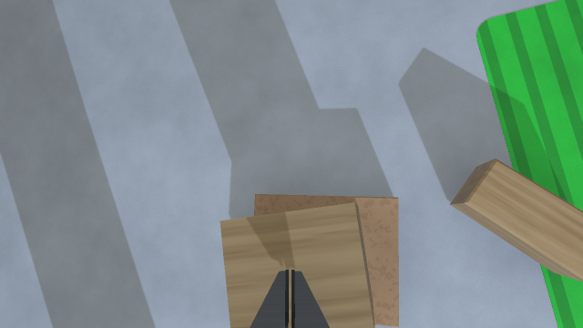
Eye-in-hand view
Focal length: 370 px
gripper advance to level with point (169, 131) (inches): 6.6
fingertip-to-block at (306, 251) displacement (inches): 0.3 to the right, 0.3 up, 0.4 forward
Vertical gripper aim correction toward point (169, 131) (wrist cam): up
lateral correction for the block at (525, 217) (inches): 5.3 to the right
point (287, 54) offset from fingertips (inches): 0.1 to the left, 2.8 up, 7.1 forward
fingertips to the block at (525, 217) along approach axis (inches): 2.1
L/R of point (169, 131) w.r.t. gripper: left
